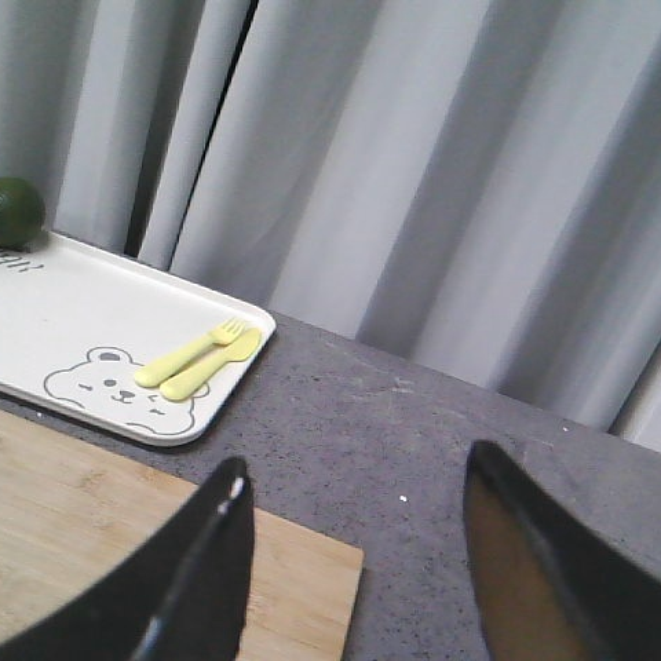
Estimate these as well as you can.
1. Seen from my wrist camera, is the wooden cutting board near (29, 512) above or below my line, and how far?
6.4 in down
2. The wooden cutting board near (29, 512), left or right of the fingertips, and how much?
7.1 in left
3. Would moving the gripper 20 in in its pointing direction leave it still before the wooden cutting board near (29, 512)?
No
